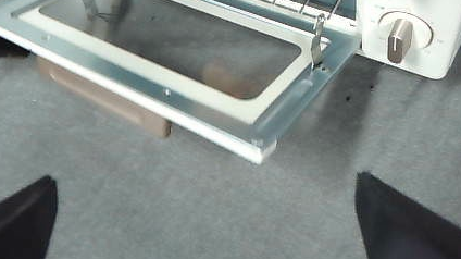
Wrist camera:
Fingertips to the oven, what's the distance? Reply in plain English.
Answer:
About 14 inches from the oven.
